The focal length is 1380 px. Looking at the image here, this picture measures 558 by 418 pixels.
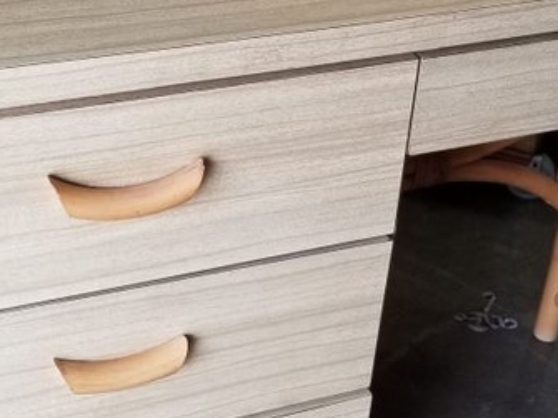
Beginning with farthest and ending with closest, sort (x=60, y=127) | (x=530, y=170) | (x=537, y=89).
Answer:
(x=530, y=170), (x=537, y=89), (x=60, y=127)

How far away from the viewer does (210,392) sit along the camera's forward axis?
1.29 metres

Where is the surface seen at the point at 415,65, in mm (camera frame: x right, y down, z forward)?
(114, -120, 1157)

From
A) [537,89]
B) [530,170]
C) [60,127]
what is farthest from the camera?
[530,170]

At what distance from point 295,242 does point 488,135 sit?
0.20 meters

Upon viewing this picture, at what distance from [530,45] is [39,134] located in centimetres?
44

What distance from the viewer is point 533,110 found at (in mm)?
1242

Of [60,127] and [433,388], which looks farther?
[433,388]

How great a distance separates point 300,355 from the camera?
1.31 meters

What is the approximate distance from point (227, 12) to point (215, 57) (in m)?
0.06

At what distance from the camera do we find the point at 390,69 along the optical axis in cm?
115

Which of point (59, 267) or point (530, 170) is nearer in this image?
point (59, 267)

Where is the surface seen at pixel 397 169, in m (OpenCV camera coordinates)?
(0.10, -0.04, 1.22)

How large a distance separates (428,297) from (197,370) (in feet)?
2.68

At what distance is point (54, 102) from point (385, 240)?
14.7 inches

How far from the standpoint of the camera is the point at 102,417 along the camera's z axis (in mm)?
1243

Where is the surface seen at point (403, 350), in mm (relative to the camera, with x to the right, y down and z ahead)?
(174, 198, 1918)

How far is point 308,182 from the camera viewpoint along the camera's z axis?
119 cm

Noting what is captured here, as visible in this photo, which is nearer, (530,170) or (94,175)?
(94,175)

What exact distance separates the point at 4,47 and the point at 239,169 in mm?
228

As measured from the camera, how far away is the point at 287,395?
133 cm

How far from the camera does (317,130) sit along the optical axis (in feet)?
3.79

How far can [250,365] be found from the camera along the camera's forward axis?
1288mm
